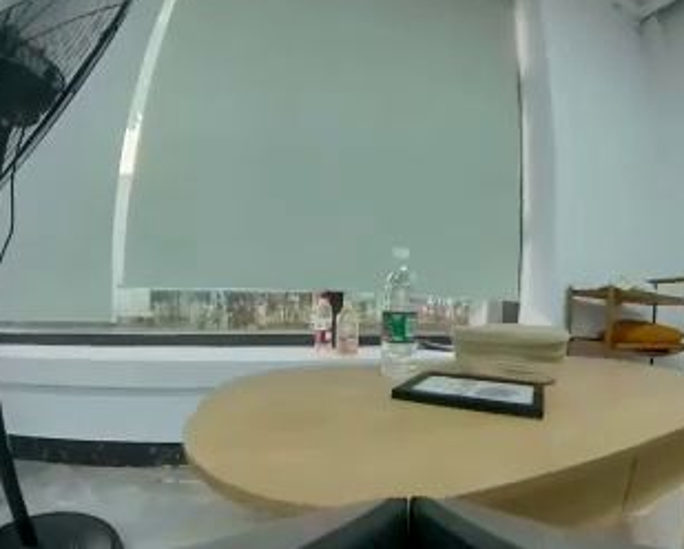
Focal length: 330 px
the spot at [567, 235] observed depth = 1438mm.
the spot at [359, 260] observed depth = 1504mm.
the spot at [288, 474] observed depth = 240mm.
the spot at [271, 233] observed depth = 1453mm.
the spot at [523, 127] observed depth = 1703mm.
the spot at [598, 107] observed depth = 1560mm.
